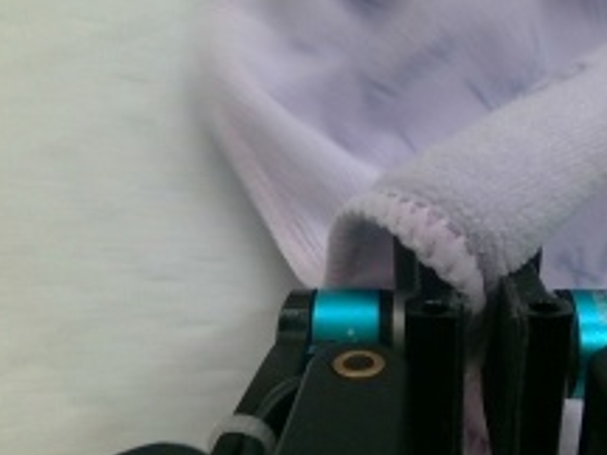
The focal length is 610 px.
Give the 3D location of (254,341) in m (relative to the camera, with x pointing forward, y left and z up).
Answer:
(0.135, 0.010, -0.025)

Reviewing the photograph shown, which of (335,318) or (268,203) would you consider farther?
(268,203)

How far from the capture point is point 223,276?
0.472 ft

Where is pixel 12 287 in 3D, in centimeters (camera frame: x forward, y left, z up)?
(14.2, 6.2, -1.3)

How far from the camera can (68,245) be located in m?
0.148

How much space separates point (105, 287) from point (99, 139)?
0.144 ft

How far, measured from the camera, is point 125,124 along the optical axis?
0.555 feet

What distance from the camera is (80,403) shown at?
0.420 feet

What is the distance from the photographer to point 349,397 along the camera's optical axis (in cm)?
6.5

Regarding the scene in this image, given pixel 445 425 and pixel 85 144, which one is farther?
pixel 85 144

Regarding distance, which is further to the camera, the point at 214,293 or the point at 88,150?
the point at 88,150

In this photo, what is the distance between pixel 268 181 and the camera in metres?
0.140

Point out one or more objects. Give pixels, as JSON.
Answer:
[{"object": "towel", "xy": [445, 203]}]

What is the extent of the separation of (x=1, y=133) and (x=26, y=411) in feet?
0.245

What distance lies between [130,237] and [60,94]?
0.170 ft

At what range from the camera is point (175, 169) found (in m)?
0.161

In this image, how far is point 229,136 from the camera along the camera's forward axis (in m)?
0.157
